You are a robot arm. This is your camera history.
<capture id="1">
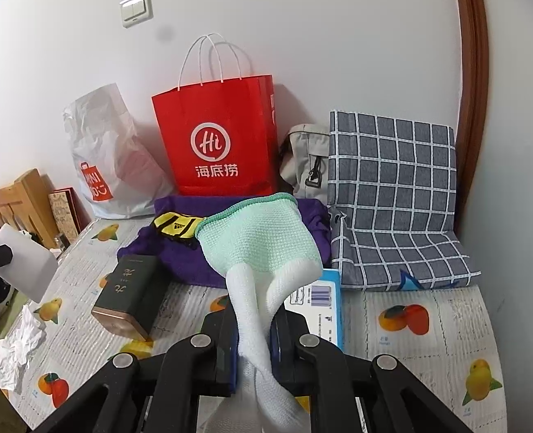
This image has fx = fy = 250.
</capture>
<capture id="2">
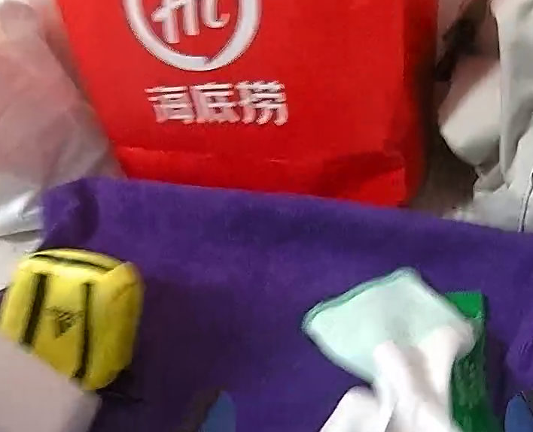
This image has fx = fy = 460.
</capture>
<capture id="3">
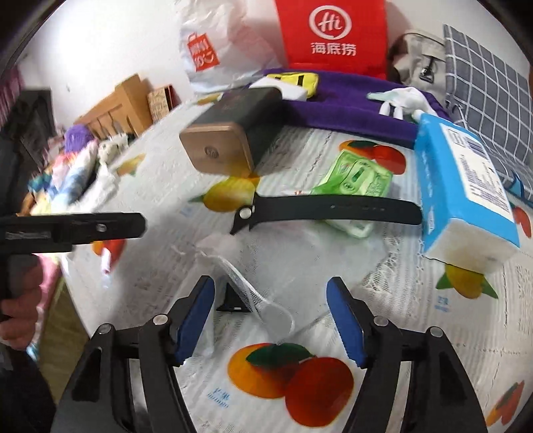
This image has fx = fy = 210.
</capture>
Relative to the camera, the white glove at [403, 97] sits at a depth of 0.20 metres.
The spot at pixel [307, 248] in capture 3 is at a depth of 0.16 metres.
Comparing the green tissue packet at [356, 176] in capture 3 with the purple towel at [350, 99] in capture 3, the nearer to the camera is the green tissue packet.
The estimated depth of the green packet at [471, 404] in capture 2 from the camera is 0.18 metres.
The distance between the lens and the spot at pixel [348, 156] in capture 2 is 0.26 metres.
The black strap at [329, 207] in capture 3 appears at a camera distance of 0.14 metres.
